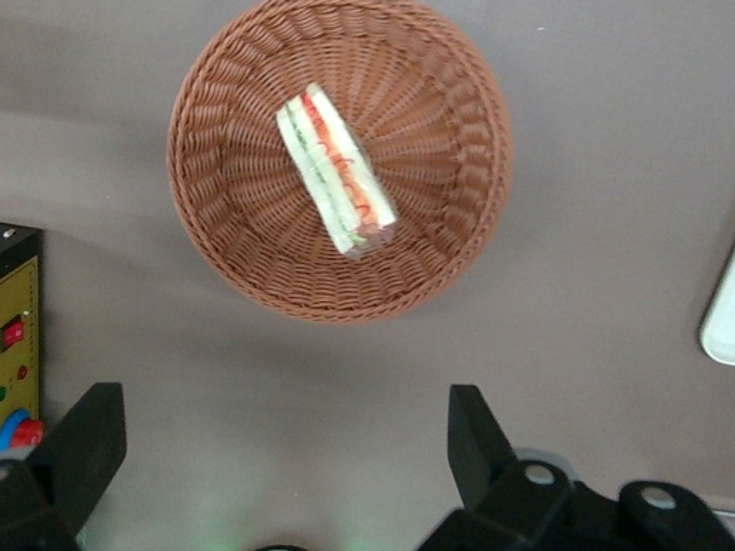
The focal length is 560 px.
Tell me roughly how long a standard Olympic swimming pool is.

An Olympic swimming pool is 50 metres long.

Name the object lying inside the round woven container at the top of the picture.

A wrapped sandwich

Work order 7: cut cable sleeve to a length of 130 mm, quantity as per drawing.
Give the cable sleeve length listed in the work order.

The cable sleeve length is 130 mm.

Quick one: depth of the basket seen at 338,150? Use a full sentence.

The camera sees the basket seen at 338,150 at a depth of 44.2 centimetres.

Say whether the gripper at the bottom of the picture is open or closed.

Open

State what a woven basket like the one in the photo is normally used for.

Holding or serving food

